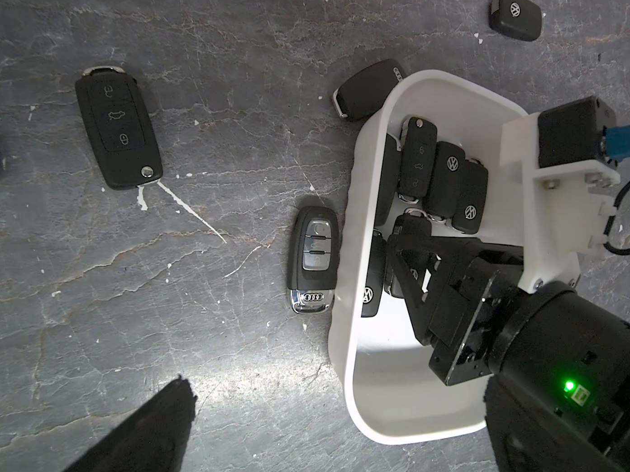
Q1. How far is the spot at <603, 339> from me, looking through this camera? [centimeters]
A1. 12.0 cm

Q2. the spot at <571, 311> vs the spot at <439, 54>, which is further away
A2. the spot at <439, 54>

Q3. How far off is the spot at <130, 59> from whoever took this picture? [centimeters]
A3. 20.4 cm

